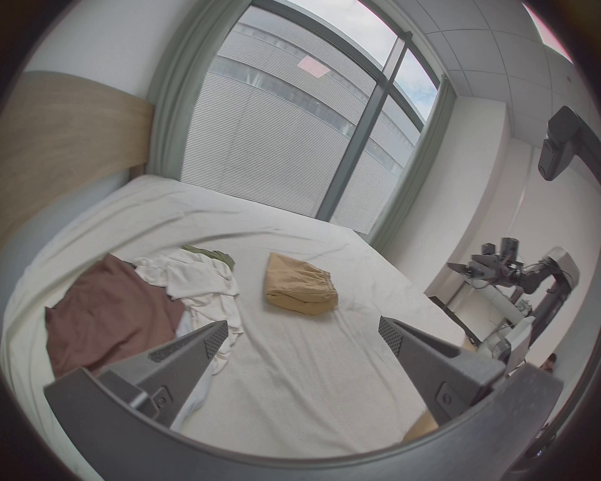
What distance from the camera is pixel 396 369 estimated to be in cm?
35.9

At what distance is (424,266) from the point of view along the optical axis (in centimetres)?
163.1

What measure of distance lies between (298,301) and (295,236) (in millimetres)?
519

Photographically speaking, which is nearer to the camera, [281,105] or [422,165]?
[281,105]

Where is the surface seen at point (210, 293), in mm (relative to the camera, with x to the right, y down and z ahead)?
(-204, 120, 327)

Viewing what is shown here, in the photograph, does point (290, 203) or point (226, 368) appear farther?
point (290, 203)

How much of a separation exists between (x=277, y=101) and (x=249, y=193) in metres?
0.778

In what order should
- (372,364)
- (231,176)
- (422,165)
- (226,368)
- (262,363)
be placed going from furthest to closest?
(422,165) → (231,176) → (372,364) → (262,363) → (226,368)

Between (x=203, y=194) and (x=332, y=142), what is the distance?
1185 mm

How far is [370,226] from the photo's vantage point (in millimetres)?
1904

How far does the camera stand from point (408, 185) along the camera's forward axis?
165.3 cm

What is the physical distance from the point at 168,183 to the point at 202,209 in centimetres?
39.8

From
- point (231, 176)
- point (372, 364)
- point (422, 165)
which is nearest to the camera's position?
point (372, 364)

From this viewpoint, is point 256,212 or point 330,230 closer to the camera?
point 256,212

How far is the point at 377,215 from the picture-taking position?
6.130ft

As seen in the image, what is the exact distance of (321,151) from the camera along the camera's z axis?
135.8cm

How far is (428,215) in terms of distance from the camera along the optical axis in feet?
5.386

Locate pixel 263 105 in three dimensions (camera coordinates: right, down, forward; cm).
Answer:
(-27.7, -102.7, 98.4)

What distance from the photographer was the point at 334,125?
1.261 meters

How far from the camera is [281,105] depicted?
1.030 metres

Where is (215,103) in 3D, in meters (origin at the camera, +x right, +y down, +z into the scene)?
(-0.607, -0.986, 0.853)

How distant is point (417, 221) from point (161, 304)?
233.8 centimetres

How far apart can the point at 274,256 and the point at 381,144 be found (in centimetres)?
162.4
